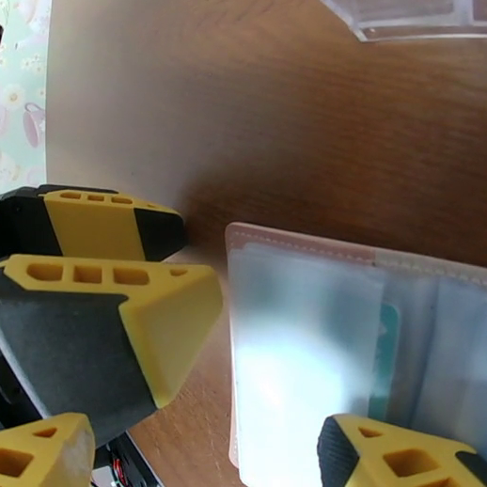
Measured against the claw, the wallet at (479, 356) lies right.
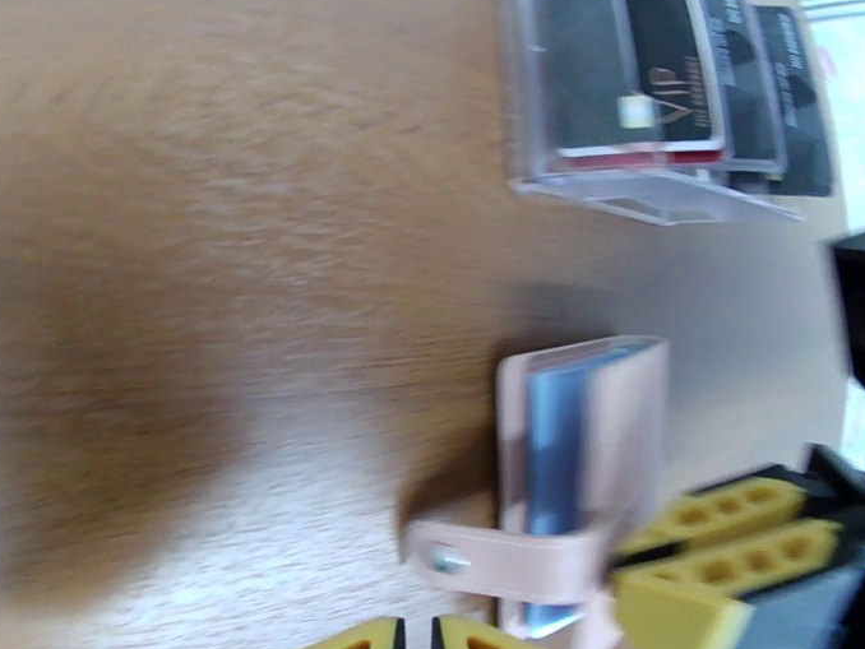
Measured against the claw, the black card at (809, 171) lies right.
